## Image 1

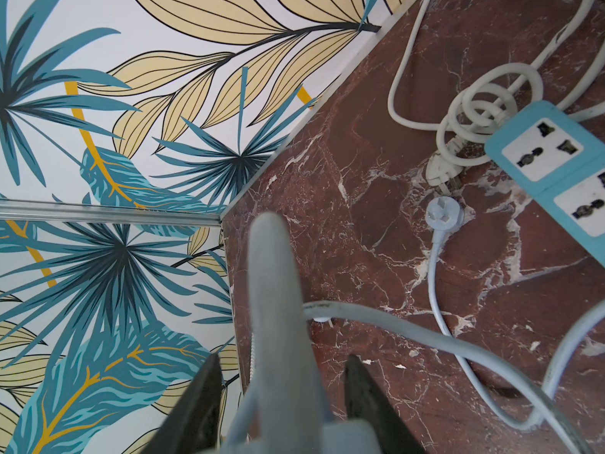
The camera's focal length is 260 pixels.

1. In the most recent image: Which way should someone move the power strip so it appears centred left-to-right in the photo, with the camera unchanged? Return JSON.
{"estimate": "left"}
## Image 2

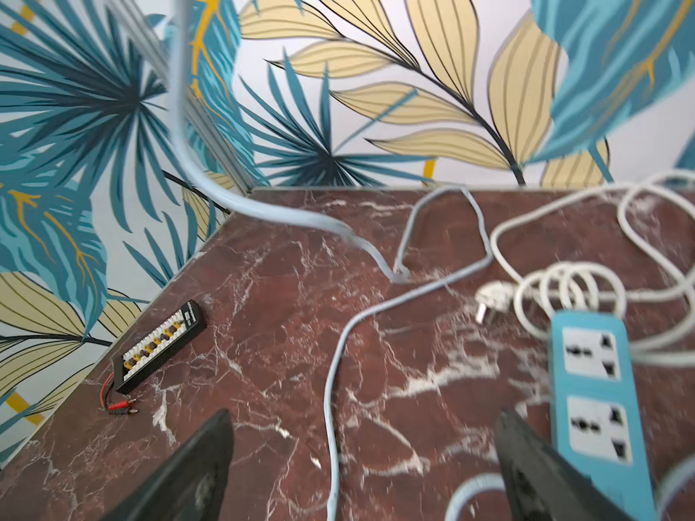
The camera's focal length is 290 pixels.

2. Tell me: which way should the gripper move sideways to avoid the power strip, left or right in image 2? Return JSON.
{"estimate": "left"}
